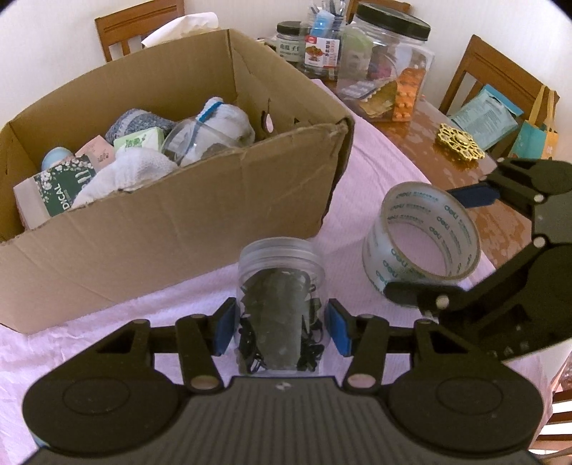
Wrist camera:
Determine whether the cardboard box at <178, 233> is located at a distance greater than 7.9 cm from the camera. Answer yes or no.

Yes.

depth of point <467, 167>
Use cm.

25.8 cm, roughly.

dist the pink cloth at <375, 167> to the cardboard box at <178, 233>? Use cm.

Roughly 19.4 cm in a straight line.

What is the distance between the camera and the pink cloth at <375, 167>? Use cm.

Its depth is about 23.9 cm.

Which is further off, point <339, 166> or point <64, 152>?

That would be point <64, 152>.

